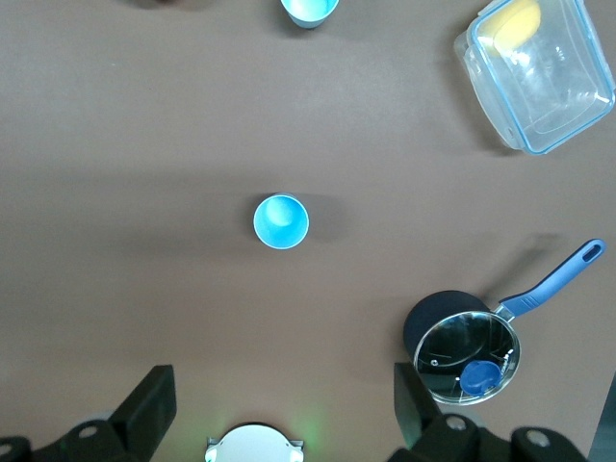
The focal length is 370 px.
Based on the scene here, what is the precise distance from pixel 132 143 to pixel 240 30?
9.15 inches

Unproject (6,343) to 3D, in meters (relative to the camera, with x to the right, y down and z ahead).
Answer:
(-0.540, 0.196, 0.655)

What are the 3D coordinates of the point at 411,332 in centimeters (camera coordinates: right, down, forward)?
(17.0, 16.8, 62.5)

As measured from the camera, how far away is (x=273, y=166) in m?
0.58

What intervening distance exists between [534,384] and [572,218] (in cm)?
32.9

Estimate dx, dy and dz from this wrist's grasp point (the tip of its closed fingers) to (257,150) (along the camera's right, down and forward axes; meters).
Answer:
(-0.070, -0.185, 0.408)

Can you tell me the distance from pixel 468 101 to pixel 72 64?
0.58 meters

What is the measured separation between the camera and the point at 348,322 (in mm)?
659

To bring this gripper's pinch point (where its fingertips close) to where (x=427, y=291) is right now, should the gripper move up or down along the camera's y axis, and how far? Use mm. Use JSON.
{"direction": "down", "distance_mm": 42}

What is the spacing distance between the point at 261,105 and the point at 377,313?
39.6 cm

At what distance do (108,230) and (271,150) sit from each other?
298mm

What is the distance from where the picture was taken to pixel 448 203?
60.2cm

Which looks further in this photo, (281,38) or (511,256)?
(511,256)

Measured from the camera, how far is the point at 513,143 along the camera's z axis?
560mm

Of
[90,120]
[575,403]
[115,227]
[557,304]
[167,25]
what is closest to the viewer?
[167,25]

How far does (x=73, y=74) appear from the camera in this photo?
0.53m

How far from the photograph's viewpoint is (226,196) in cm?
59.1

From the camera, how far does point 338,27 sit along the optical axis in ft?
1.72

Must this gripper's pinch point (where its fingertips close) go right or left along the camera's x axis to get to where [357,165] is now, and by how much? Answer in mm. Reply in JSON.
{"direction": "right", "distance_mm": 84}

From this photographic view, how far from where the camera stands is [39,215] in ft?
1.94

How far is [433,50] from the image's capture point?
1.758 feet

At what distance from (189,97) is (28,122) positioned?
0.803 ft

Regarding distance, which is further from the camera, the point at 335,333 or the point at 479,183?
the point at 335,333

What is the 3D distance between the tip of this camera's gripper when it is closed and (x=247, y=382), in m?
0.58

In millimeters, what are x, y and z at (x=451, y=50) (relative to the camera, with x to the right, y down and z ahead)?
(206, -265, 537)

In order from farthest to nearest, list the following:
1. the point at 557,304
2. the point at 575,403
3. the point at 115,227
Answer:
the point at 575,403
the point at 557,304
the point at 115,227
